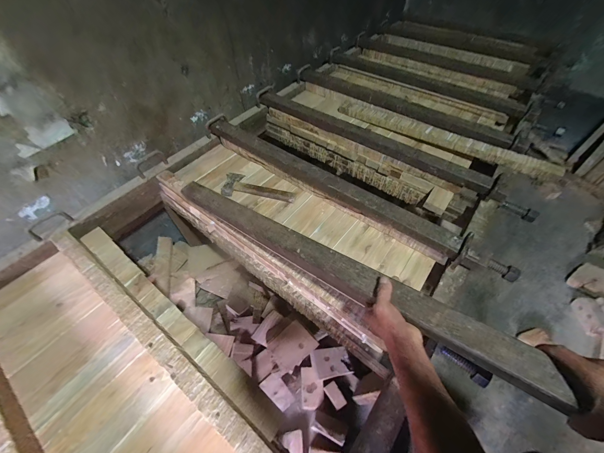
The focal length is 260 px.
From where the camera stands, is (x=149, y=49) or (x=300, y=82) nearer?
(x=149, y=49)

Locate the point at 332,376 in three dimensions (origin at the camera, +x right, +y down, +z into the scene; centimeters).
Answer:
(13.6, 67.4, 114.8)

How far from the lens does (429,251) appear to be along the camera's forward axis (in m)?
0.78

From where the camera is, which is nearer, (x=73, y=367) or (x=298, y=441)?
(x=73, y=367)

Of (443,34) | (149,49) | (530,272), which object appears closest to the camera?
(149,49)

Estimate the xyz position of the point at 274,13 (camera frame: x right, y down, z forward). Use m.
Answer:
(-0.128, -0.984, 1.184)

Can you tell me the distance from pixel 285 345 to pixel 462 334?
82.5 centimetres

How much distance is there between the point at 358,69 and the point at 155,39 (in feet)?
3.48

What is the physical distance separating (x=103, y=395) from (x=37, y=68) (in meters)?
0.87

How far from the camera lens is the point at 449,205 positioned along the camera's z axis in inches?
38.90

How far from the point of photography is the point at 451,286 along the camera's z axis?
692mm

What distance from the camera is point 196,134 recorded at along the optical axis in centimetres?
119.0

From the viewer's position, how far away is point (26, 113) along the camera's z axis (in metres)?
0.72

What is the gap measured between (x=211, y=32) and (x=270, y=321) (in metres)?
1.24

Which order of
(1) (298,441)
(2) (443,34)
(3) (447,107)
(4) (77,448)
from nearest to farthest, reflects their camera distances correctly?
(4) (77,448) → (1) (298,441) → (3) (447,107) → (2) (443,34)

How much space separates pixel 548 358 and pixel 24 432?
101.0cm

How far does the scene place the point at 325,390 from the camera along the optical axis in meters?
1.13

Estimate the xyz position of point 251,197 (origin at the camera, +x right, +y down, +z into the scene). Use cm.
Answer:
(-18.9, -10.7, 95.5)

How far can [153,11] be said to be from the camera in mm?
840

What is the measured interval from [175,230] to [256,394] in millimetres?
1039

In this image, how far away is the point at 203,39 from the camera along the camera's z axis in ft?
3.30

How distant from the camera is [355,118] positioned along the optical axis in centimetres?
126.5

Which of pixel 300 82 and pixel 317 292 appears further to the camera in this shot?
pixel 300 82
